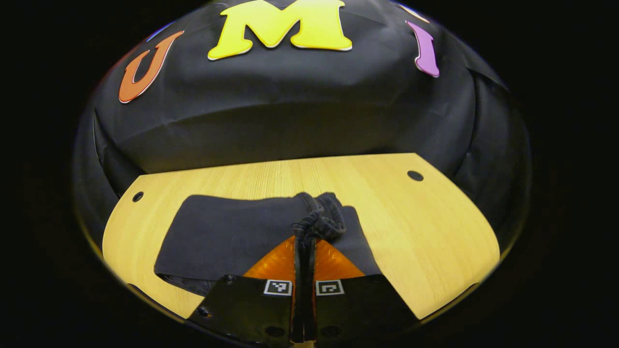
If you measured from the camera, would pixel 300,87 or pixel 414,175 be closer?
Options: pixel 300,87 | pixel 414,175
pixel 300,87
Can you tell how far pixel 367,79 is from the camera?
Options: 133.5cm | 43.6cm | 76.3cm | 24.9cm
24.9cm
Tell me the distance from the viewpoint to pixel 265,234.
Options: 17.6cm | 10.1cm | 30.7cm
17.6cm
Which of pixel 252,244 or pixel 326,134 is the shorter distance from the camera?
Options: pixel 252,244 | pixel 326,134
pixel 252,244
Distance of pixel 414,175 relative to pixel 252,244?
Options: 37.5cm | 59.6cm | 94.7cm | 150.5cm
37.5cm
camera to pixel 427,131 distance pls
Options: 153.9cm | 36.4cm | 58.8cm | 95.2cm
36.4cm
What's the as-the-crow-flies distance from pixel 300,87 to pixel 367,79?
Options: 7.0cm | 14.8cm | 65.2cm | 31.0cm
14.8cm
